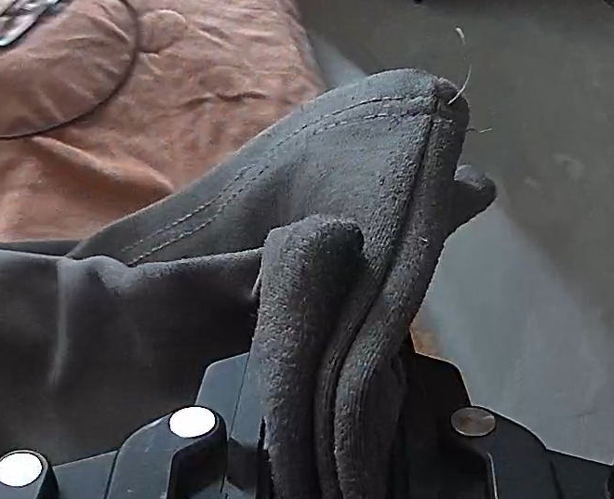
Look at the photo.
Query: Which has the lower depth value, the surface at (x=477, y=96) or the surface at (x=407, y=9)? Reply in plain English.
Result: The nearer one is the surface at (x=477, y=96).
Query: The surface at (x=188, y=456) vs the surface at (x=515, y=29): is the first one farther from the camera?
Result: nope
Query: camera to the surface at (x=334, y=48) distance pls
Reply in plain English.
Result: It's about 4.1 feet away.
